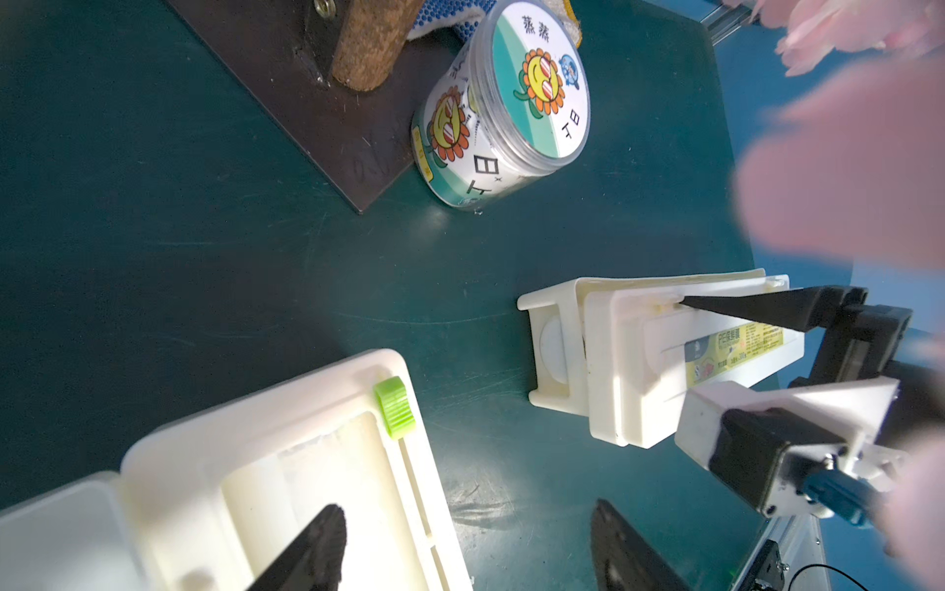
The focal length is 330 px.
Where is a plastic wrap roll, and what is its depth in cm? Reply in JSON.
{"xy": [261, 486], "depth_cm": 11.9}
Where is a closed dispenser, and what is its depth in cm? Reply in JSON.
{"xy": [629, 373], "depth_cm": 19.6}
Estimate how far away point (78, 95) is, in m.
0.15
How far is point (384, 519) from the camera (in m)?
0.14
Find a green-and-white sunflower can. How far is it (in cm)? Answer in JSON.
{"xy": [511, 117], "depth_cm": 16.0}
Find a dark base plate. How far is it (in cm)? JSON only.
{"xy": [306, 102], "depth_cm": 19.4}
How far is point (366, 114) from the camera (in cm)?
21.3
